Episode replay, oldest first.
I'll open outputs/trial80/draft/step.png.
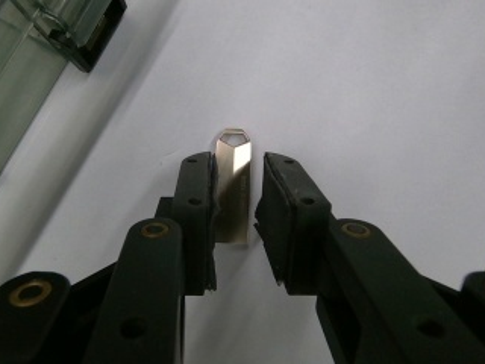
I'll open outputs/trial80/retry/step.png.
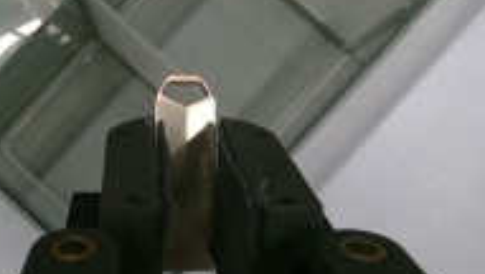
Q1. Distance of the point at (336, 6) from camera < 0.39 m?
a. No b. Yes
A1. b

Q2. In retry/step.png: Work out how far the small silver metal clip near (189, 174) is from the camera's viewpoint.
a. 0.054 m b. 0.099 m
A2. b

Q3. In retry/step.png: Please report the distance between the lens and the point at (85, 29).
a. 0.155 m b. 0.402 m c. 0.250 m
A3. a

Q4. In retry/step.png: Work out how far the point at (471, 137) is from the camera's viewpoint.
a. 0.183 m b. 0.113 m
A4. a

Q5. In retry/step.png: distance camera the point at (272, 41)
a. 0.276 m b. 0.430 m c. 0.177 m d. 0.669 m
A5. c

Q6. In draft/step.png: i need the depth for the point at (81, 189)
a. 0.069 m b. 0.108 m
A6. b

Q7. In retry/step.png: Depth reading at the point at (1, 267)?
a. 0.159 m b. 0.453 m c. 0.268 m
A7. a

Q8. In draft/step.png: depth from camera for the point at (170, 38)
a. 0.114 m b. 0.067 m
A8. a

